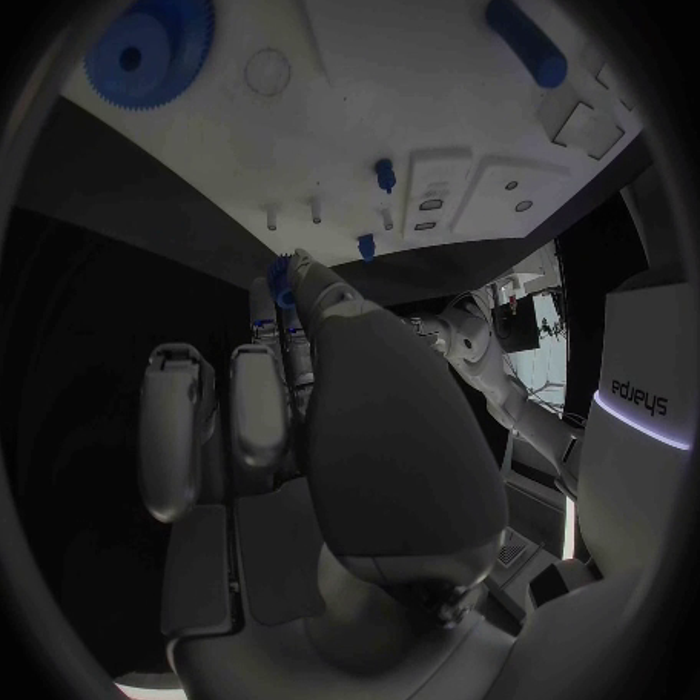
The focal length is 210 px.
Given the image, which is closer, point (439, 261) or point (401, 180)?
point (401, 180)

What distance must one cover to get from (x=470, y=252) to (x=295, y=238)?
30.5 centimetres

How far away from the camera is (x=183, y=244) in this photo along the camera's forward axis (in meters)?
0.170

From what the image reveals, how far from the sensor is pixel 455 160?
0.125 meters

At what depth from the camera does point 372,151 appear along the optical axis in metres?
0.125

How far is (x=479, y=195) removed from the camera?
0.538ft

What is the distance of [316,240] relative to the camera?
236mm

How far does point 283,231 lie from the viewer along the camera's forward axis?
0.663 feet

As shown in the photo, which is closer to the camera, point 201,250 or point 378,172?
point 378,172

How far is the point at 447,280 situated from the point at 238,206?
0.484 metres

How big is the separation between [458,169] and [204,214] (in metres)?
0.223

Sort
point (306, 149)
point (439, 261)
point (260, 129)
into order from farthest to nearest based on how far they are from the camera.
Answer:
1. point (439, 261)
2. point (306, 149)
3. point (260, 129)

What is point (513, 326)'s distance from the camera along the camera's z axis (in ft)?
4.556

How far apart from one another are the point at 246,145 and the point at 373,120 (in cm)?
8.3

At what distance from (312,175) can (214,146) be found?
0.250 feet

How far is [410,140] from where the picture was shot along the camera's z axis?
116 millimetres

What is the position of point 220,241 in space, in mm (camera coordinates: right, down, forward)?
(-144, -98, 190)

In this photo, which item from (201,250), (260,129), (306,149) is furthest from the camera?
(201,250)

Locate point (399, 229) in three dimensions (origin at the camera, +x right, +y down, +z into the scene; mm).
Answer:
(63, -119, 236)

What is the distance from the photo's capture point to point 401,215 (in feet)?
0.682

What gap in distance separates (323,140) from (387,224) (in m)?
0.104

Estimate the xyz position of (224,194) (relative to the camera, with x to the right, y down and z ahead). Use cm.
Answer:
(-10.0, -10.2, 12.9)

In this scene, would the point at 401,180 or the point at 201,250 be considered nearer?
the point at 401,180
